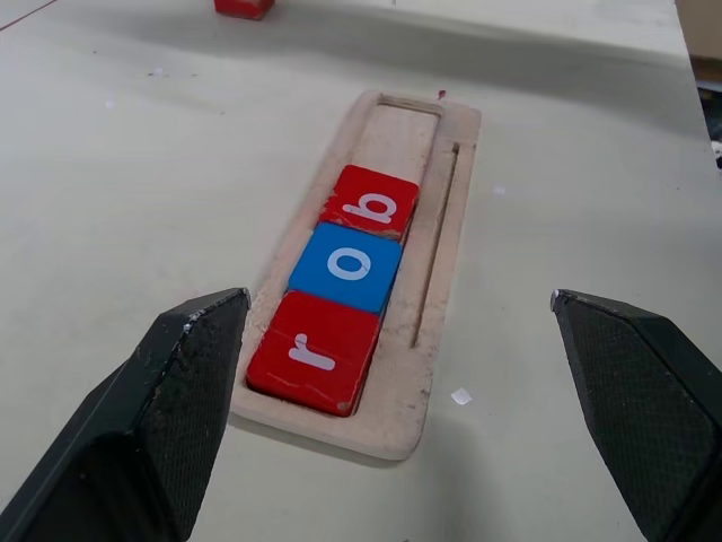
**What's farther from the viewpoint: the spot at pixel column 49, row 32 or the spot at pixel column 208, row 367?**
the spot at pixel column 49, row 32

**which one closer to camera, the spot at pixel column 135, row 79 or the spot at pixel column 667, row 410?**
the spot at pixel column 667, row 410

**Guess how far the spot at pixel column 438, row 446 is from the lens.**
5.0 inches

**Tell me the distance from the viewpoint to the spot at pixel column 98, row 37.**
10.0 inches

**please estimate depth for the spot at pixel column 264, row 95**
9.0 inches

